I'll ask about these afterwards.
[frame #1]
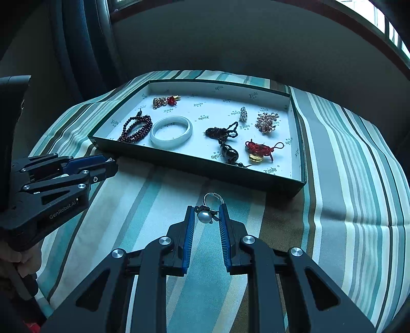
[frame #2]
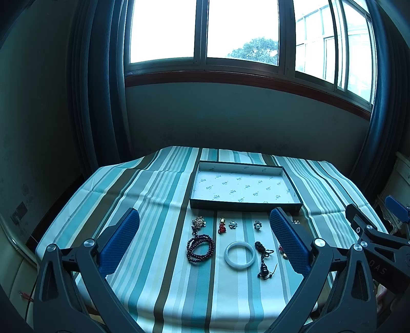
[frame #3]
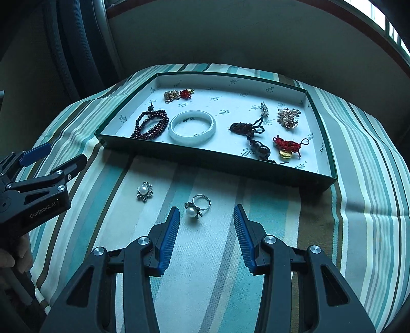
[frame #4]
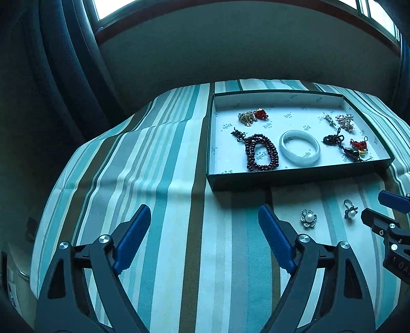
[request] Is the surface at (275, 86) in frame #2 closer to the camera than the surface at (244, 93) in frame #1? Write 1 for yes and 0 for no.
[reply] 0
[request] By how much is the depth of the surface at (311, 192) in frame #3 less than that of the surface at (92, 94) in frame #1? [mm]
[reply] 478 mm
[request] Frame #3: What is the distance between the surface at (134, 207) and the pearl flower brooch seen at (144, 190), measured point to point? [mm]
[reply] 24 mm
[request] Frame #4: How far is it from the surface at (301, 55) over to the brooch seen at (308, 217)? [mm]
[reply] 777 mm
